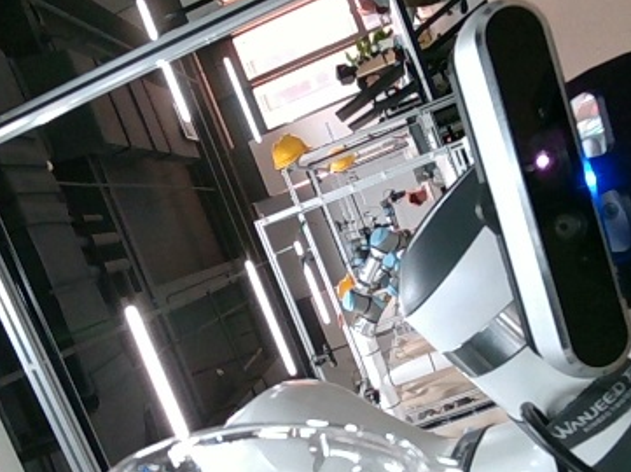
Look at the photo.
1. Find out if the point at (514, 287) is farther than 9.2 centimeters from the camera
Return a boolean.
true
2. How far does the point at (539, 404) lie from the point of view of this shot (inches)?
14.3 inches.
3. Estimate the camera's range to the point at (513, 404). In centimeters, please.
It's roughly 36.7 centimeters from the lens.
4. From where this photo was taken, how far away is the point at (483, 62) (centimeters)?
Roughly 20.5 centimeters.
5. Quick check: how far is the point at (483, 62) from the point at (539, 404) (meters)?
Best guess: 0.227 meters.
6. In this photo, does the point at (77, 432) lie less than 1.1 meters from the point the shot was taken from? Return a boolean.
false
